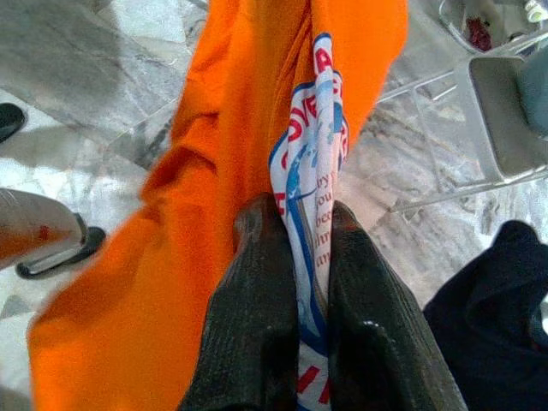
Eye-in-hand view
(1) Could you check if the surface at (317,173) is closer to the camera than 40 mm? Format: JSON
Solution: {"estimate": false}
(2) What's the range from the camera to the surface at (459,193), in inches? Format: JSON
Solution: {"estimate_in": 44.0}
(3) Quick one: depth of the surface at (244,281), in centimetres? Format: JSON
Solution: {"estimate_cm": 6.1}
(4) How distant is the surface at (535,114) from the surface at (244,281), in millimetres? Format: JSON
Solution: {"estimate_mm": 1254}
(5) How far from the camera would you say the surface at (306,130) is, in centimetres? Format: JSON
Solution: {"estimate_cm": 7.0}
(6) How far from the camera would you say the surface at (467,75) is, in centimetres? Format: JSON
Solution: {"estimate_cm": 94.7}
